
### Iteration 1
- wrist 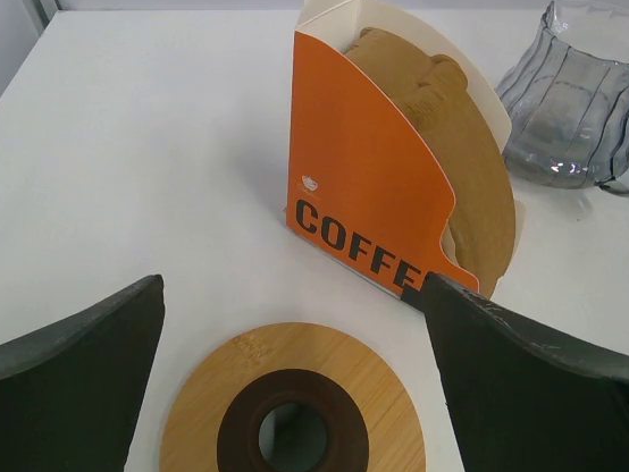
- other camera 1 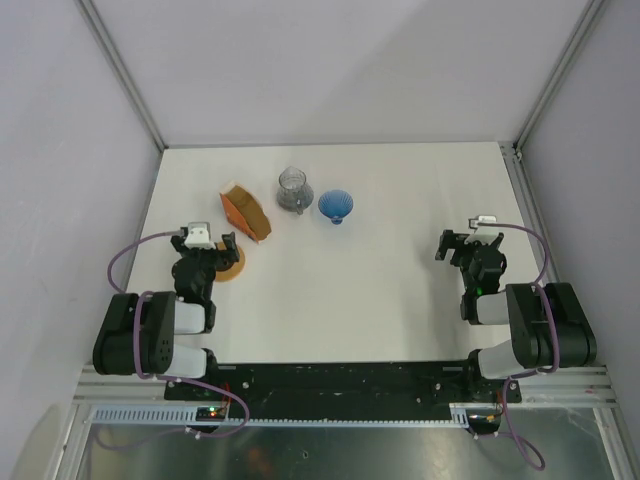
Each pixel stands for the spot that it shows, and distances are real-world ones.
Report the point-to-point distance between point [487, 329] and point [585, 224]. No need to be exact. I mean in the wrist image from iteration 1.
0.24 m.

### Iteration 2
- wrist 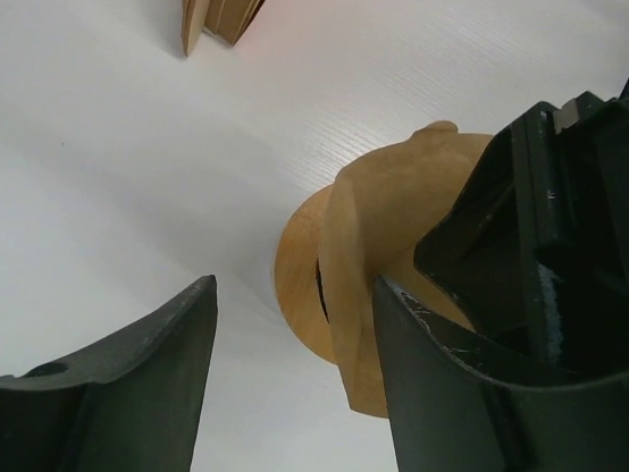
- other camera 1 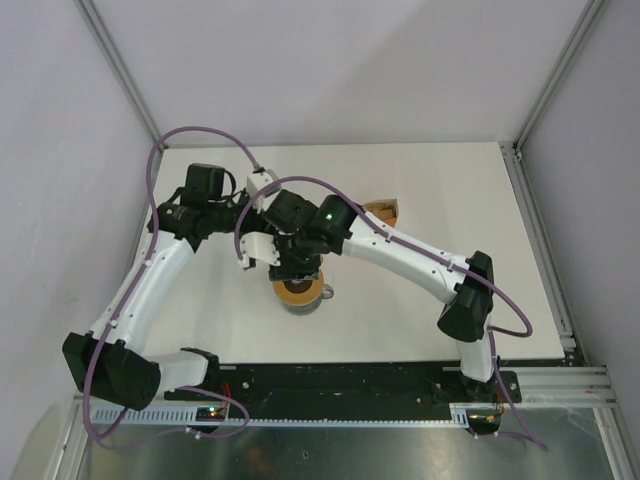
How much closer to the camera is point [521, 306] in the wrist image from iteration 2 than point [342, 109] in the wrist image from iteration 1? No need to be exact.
0.08 m.
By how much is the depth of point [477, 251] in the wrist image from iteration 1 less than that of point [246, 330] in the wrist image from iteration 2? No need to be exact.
0.14 m.
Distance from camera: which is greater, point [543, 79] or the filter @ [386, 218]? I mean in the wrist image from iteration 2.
Point [543, 79].
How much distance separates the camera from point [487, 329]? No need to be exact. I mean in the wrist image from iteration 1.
0.10 m.
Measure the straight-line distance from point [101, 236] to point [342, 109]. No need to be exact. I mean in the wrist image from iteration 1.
0.18 m.
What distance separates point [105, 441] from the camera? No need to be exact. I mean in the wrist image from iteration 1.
0.10 m.
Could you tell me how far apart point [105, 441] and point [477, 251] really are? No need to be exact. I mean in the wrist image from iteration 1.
0.18 m.
